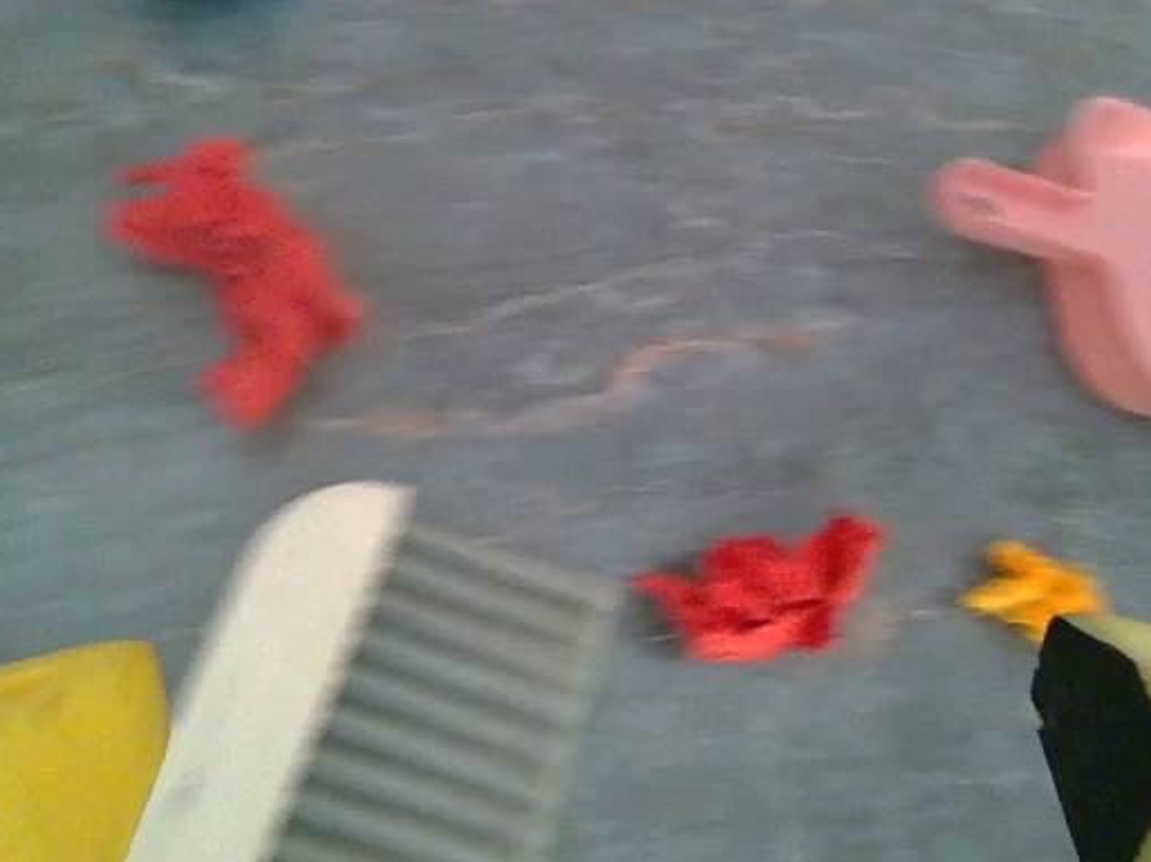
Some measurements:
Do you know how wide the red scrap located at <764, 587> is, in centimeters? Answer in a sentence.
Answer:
A gripper closing on the red scrap located at <764, 587> needs an opening of about 3.4 centimeters.
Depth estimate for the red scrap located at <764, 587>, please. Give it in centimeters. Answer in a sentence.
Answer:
The camera is separated from the red scrap located at <764, 587> by 24.6 centimeters.
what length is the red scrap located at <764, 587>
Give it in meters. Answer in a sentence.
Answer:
The real-world length of the red scrap located at <764, 587> comes to approximately 0.061 meters.
